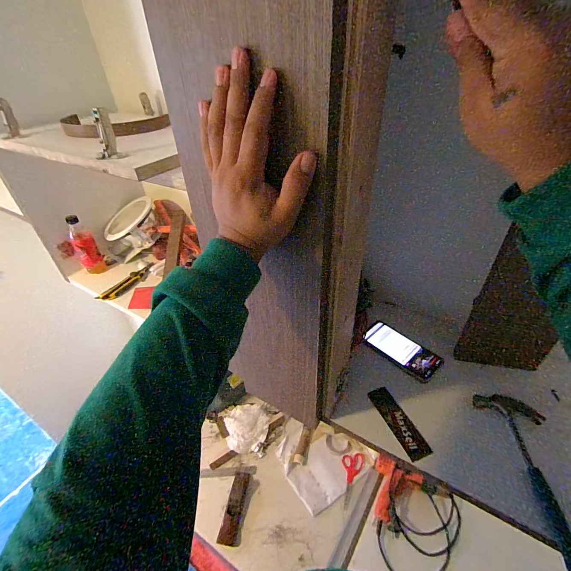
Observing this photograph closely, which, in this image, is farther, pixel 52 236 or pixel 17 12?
pixel 52 236

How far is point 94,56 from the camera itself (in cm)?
83.9

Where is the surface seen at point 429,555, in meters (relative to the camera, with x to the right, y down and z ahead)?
(0.398, 0.747, 0.829)

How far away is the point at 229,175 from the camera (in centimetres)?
27.5

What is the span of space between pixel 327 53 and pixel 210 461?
1.185 metres

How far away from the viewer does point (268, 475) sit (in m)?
1.039

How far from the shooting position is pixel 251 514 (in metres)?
0.963

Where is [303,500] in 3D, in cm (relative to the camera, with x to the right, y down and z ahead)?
(5.8, 70.6, 98.4)

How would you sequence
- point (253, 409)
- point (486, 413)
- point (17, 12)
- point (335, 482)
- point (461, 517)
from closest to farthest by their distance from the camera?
point (486, 413)
point (17, 12)
point (461, 517)
point (335, 482)
point (253, 409)

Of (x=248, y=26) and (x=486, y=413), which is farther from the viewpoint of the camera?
(x=486, y=413)

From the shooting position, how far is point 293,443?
109.7cm

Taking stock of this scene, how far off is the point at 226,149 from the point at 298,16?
0.358ft

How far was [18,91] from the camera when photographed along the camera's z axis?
2.426 ft

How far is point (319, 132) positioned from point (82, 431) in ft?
0.989

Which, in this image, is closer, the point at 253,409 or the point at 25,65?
the point at 25,65

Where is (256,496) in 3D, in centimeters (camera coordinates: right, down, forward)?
(-9.7, 70.1, 99.8)

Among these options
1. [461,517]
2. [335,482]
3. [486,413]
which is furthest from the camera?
[335,482]

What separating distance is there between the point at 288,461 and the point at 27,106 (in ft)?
4.273

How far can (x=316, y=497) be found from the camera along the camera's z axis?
0.986 meters

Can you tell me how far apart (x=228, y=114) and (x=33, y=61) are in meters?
0.857

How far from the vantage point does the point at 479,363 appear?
0.589 m

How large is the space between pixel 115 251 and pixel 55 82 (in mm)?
468

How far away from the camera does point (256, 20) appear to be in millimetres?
233
